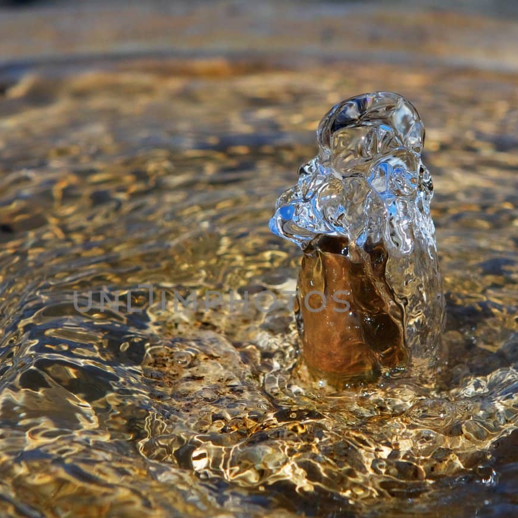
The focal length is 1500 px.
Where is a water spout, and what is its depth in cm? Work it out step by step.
Location: (365, 244)
Edges: (362, 94), (365, 380)
Size in pixels = √((365 − 362)² + (380 − 94)²) = 286 px
Real size ≈ 9.3 cm
Depth = focal length × real size / size in pixels = 1500 × 9.3 / 286 = 48.8 cm
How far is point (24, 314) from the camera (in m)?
0.520
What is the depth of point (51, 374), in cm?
48.4
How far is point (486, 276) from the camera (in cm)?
55.0
